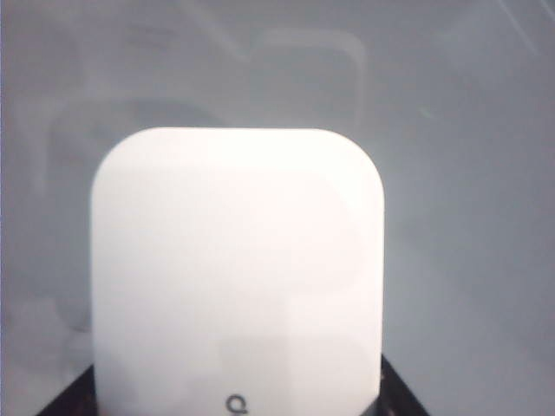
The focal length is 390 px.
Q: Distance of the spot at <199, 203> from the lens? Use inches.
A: 3.2
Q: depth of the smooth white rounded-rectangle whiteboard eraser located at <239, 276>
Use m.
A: 0.082
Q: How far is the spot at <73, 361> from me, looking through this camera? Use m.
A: 0.234
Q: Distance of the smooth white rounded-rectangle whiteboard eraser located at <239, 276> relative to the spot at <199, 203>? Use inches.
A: 0.7
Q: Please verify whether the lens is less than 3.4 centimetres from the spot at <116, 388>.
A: no
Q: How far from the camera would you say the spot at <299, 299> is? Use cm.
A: 8.3
